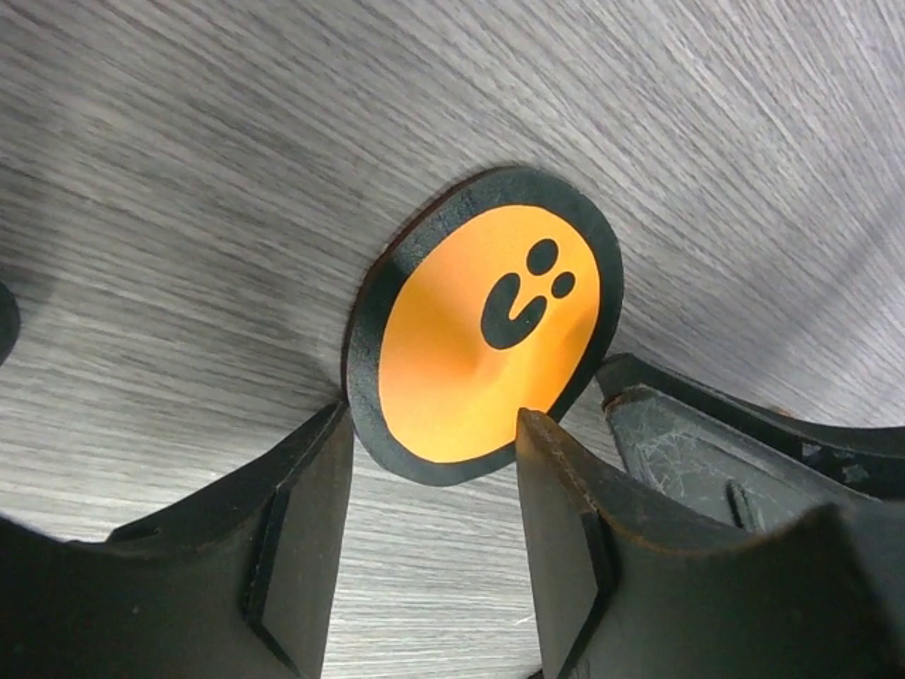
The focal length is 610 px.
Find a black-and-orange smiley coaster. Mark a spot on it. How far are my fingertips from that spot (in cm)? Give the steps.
Where the fingertips would meet: at (428, 416), depth ~ 14.9 cm
Black-and-orange smiley coaster: at (484, 317), depth ~ 15.3 cm
Forward = object depth - fingertip depth = 15.3 - 14.9 = 0.4 cm
Right of the fingertips ~ 1.4 cm
Down from the fingertips ~ -2.4 cm
Total distance = sqrt(forward**2 + right**2 + down**2) = sqrt(0.4**2 + 1.4**2 + (-2.4)**2) = 2.8 cm
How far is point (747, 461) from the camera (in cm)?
15.0
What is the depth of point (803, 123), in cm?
17.6
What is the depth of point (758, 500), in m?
0.152
